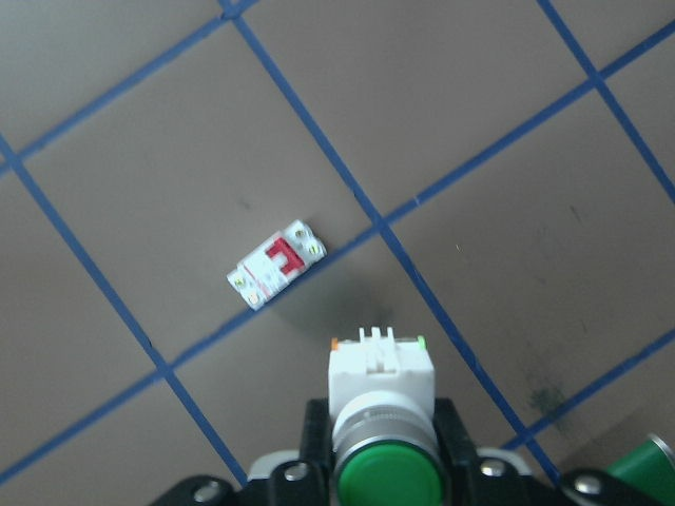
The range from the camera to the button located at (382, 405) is 13.1cm.
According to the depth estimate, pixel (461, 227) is 44.9cm from the camera.
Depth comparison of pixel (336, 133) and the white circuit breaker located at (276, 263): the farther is pixel (336, 133).
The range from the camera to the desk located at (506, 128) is 44.7cm.
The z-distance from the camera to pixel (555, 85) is 44.7cm.
